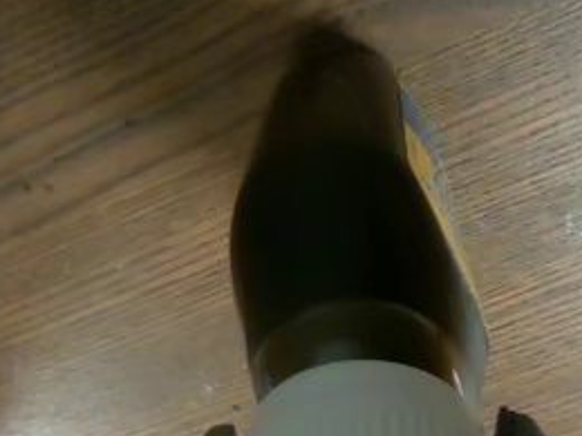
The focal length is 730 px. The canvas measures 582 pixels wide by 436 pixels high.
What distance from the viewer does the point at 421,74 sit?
0.157 meters

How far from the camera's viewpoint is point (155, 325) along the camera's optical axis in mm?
192

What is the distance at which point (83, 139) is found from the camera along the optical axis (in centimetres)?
16.9

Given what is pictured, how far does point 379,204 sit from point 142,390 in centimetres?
12.1

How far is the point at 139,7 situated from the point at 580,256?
0.390ft

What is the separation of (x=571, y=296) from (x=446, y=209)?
0.142 feet

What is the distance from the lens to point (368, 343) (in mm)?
85

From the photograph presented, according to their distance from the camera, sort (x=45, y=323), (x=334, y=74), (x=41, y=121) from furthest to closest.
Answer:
(x=45, y=323) > (x=41, y=121) > (x=334, y=74)

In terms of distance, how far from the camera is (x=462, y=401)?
3.24 inches

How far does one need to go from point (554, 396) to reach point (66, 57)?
0.500 feet

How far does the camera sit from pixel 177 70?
0.523 ft

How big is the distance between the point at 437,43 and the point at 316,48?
2.6cm

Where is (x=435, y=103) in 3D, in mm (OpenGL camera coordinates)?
(32, 25, -160)

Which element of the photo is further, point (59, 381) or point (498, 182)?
point (59, 381)

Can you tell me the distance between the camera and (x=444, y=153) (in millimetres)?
165

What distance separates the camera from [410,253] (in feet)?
0.326

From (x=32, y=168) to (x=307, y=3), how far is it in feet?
0.247

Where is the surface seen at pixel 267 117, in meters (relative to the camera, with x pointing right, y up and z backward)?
(-0.005, 0.022, -0.156)

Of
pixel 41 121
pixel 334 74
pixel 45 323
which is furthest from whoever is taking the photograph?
pixel 45 323

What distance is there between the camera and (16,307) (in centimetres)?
19.2

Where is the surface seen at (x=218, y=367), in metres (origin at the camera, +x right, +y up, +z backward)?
(-0.019, -0.040, -0.198)

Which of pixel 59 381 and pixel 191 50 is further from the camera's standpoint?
pixel 59 381

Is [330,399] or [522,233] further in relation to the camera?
[522,233]
